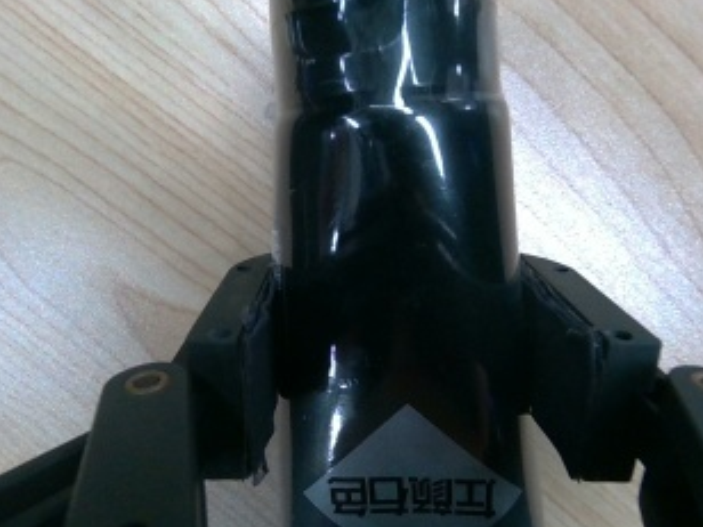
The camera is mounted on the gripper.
d(the glossy black bottle located at [398, 220], the spot at [122, 124]) - 7.3 cm
d(the spot at [334, 391], the spot at [361, 213]) - 2.6 cm
d(the spot at [469, 357], the spot at [357, 313]) - 1.7 cm
d(the spot at [97, 195], the spot at [642, 126]) - 12.0 cm
the glossy black bottle located at [398, 220] distance to camera - 7.0 cm
